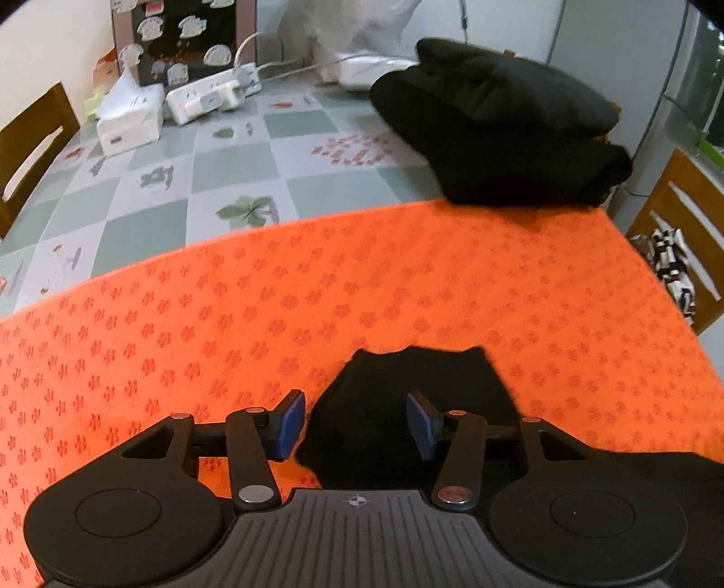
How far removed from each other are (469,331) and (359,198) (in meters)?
0.167

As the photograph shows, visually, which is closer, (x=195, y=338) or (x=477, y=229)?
(x=195, y=338)

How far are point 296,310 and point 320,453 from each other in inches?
3.83

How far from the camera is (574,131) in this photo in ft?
0.839

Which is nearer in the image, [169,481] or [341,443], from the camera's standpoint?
[169,481]

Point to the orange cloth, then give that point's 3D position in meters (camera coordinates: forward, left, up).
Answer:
(316, 294), at (0.229, 0.029, 0.010)

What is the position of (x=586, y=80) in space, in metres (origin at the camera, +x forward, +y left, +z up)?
(0.778, -0.806, 0.812)

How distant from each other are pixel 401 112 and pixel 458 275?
0.223m

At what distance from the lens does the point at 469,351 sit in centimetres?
19.1

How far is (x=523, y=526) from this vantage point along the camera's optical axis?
0.150 feet

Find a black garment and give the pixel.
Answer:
[407,407]

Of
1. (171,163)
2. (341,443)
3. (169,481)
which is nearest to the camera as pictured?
(169,481)

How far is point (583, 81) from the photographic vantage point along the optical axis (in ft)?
2.599

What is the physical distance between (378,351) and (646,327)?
0.917 feet

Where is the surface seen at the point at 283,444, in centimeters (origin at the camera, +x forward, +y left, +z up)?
(9.5, 2.3, -4.1)

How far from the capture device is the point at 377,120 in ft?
1.461

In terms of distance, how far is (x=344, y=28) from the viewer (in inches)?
16.55

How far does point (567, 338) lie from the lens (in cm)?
22.8

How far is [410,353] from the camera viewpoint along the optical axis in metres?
0.192
